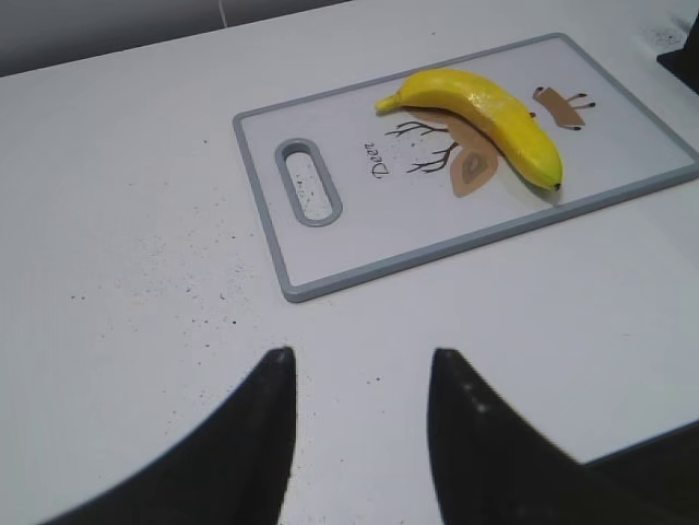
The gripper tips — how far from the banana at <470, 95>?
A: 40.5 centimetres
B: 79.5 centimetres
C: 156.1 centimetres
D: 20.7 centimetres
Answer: A
